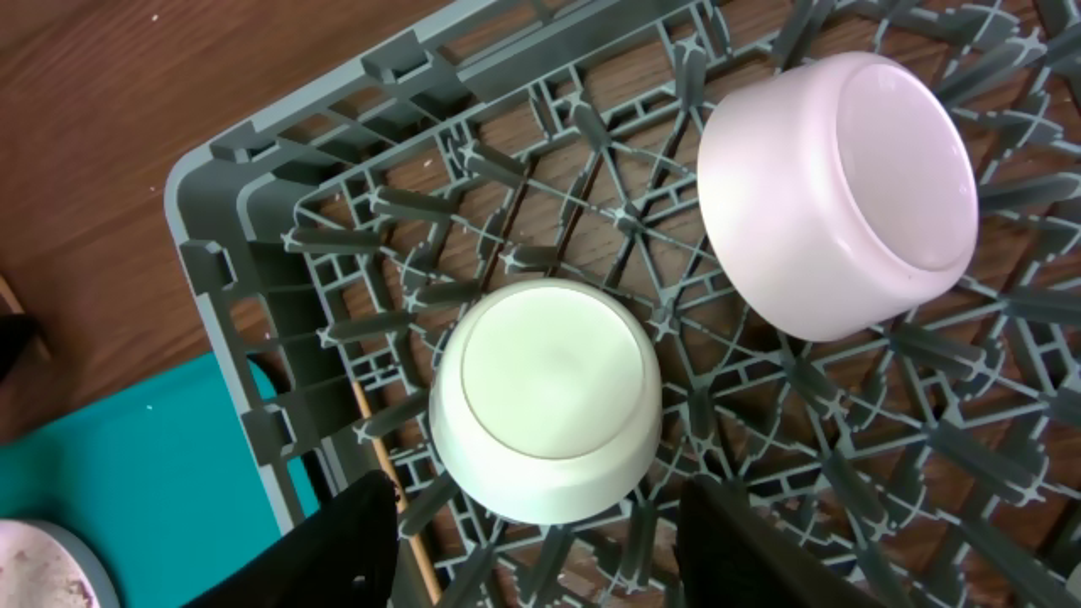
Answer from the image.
### What's the depth to the white bowl at pixel <546, 390>?
a. 237 mm
b. 1033 mm
c. 113 mm
d. 494 mm
a

### What's the depth to the grey dish rack at pixel <291, 208>?
a. 690 mm
b. 356 mm
b

### What's the depth to the white cup at pixel <838, 186>?
a. 38 mm
b. 182 mm
c. 395 mm
d. 83 mm
b

